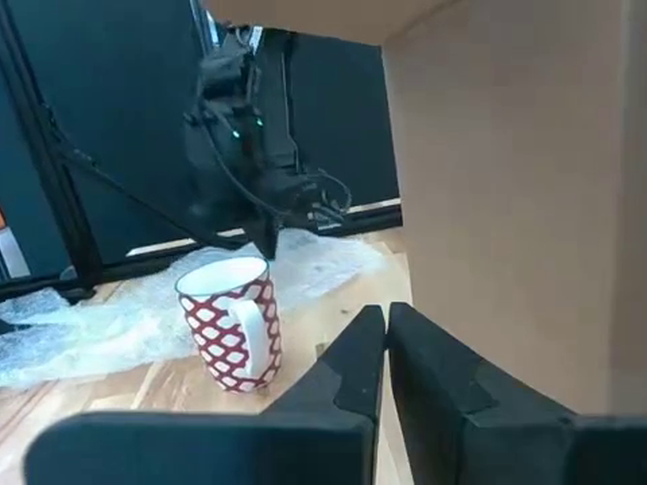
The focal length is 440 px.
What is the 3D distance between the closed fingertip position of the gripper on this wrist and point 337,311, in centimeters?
40.9

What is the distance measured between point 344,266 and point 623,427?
60.9 cm

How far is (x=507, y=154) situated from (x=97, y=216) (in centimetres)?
81.5

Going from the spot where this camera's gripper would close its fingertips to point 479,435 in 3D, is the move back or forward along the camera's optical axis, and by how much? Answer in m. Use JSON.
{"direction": "back", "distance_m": 0.056}

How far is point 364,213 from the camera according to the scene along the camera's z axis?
806 mm

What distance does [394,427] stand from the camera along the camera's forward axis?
32.5cm

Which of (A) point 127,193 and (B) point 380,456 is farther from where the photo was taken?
(A) point 127,193

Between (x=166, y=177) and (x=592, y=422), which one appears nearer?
(x=592, y=422)

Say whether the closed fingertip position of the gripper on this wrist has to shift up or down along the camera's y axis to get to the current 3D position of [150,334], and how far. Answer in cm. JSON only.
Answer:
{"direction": "down", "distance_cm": 9.6}

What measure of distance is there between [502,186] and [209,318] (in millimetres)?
276

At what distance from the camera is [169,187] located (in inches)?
32.39

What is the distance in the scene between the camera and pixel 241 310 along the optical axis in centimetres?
37.2

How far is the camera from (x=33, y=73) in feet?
2.25

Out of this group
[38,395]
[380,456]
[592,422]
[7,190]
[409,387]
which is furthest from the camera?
[7,190]

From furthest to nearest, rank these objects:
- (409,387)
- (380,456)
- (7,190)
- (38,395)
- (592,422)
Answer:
(7,190) > (38,395) > (380,456) > (409,387) > (592,422)

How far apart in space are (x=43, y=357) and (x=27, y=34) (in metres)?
0.52

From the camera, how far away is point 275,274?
658 millimetres

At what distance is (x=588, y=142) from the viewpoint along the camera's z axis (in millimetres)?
125

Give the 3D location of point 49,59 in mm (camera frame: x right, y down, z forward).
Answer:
(-453, -302, 736)

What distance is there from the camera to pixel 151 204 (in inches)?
31.17

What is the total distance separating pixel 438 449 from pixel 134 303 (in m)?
0.67

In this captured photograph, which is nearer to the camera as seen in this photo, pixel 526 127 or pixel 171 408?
pixel 526 127

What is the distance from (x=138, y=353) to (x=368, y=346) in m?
0.50

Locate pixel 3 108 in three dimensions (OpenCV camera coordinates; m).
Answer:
(-0.518, -0.217, 0.724)

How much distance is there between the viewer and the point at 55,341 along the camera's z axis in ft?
1.90

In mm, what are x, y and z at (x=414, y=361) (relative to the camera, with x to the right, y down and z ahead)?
(16, 21, 78)

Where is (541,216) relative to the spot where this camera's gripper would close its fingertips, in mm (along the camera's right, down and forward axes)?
(63, -28, 44)
